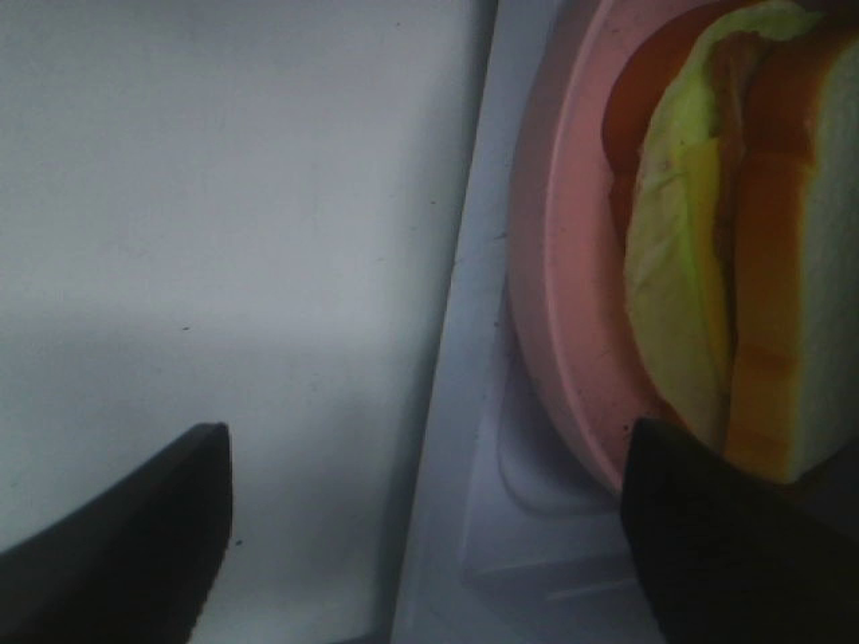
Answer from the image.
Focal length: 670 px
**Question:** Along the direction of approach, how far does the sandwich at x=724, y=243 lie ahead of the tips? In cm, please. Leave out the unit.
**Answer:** 9.3

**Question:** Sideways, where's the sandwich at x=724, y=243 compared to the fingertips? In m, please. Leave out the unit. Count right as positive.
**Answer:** 0.091

